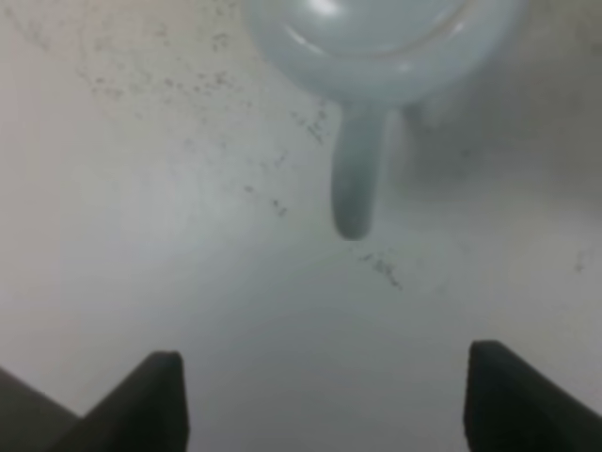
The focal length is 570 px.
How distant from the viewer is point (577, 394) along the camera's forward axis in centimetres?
20.7

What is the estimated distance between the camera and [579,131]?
179 mm

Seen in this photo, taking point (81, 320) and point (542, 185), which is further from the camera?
point (81, 320)

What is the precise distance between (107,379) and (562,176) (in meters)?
0.197

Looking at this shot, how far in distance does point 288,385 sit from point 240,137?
0.330 feet

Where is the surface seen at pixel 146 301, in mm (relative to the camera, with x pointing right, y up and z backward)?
(-63, -30, -232)

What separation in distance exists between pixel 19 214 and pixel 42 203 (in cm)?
1.2

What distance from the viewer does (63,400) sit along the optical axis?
259 millimetres

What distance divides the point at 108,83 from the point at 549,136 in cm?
15.0

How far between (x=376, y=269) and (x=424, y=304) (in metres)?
0.021

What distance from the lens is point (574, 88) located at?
17.6 cm

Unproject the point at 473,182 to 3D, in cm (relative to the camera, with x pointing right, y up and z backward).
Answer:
(5.6, 1.5, -19.0)

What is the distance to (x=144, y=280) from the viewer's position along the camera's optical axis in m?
0.228

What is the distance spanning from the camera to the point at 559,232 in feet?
0.622

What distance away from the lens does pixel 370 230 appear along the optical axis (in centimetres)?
20.2

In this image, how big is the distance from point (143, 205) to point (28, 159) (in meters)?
0.048

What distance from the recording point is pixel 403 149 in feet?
0.629

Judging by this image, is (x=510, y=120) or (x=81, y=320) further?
(x=81, y=320)

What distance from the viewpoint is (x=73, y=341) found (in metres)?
0.246

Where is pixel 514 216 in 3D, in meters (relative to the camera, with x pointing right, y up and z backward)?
(0.070, 0.004, -0.191)

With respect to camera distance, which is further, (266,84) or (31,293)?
(31,293)
